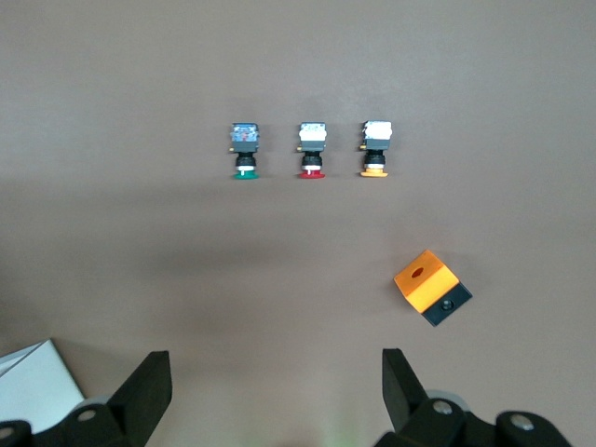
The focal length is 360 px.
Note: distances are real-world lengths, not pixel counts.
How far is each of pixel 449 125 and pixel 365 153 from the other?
0.417 feet

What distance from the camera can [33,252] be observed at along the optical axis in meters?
0.579

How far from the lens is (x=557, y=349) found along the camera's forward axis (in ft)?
1.989

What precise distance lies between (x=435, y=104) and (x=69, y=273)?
2.069ft

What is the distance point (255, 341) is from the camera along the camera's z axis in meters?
0.612

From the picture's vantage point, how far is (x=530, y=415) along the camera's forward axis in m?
0.097

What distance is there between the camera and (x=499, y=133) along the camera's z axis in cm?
52.3

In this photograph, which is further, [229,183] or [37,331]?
[37,331]

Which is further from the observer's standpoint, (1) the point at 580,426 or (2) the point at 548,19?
(1) the point at 580,426

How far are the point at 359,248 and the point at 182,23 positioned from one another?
0.414m

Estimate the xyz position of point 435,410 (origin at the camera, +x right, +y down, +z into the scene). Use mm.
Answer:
(39, 54, 104)

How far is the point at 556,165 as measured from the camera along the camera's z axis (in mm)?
532

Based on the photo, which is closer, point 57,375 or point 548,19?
point 548,19

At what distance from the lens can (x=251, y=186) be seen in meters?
0.549

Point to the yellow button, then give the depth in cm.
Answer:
(375, 149), 51.8 cm

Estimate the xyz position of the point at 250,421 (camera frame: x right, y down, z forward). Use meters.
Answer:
(-0.092, 0.358, 0.653)

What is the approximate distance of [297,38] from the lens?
49.8cm

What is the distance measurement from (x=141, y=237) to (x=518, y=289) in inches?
24.13
